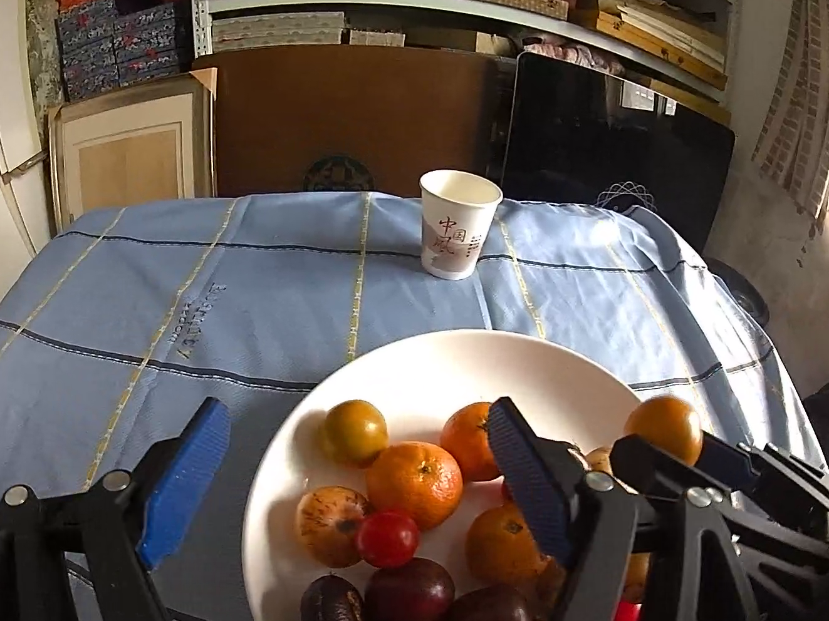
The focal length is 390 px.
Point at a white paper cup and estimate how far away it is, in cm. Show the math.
Position in the image: (457, 231)
Edges: (421, 212), (486, 237)
Span in the image = √((486 − 421)² + (237 − 212)²) = 70 px
Actual span ≈ 6.1 cm
Depth = focal length × actual span / span in the image = 390 × 6.1 / 70 = 34.0 cm
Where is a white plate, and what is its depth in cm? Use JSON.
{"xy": [494, 357], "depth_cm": 24.6}
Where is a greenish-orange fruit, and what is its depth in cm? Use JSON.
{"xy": [354, 433], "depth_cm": 18.7}
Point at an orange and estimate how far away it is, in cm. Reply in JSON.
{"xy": [663, 436], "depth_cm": 10.4}
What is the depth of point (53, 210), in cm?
109.8
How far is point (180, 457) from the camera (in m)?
0.081
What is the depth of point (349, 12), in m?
0.924
